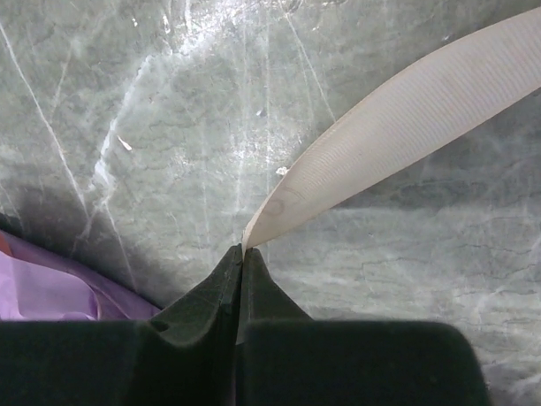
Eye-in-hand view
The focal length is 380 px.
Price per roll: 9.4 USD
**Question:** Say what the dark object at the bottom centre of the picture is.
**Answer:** black gripper jaws

**Question:** What's the camera's distance to the cream ribbon at pixel <425, 100>?
**Answer:** 4.2 inches.

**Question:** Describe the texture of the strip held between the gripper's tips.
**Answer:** fine ribbed lines

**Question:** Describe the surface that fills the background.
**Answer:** grey, marbled, scratched surface

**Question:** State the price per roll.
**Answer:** 9.4 USD

**Question:** Which one's further back, the spot at <298, 312> or the spot at <18, 70>?
**Answer:** The spot at <18, 70>.

